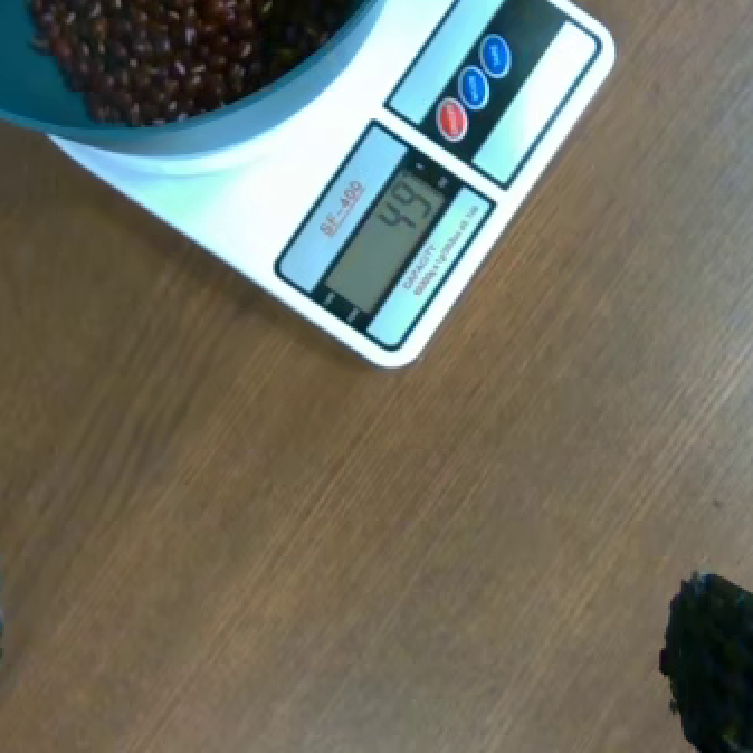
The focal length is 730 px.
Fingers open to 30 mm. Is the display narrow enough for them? Yes.
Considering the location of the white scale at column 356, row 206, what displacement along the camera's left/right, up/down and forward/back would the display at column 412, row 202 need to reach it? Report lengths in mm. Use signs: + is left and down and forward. [+21, +2, +0]
